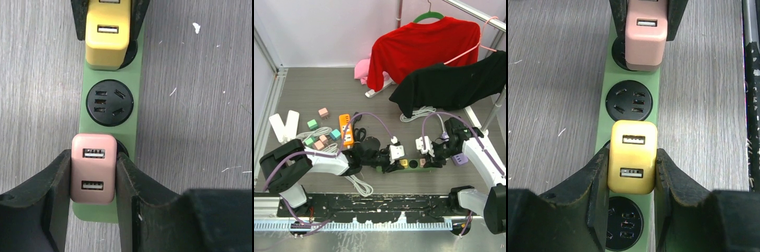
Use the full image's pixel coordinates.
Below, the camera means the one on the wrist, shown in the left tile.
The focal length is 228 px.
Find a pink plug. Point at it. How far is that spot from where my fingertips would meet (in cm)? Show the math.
Where the fingertips would meet: pixel (92, 156), depth ≈ 14.9 cm
Pink plug: pixel (92, 165), depth ≈ 12.5 cm
Ahead = object depth − fingertip depth = 12.5 − 14.9 = -2.4 cm
Right of the fingertips ≈ 0.1 cm
Down from the fingertips ≈ 0.2 cm
Straight-line distance = √(ahead² + right² + down²) = √((-2.4)² + 0.1² + 0.2²) = 2.4 cm
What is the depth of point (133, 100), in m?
0.170
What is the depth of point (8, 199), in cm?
7.1
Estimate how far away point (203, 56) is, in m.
0.217
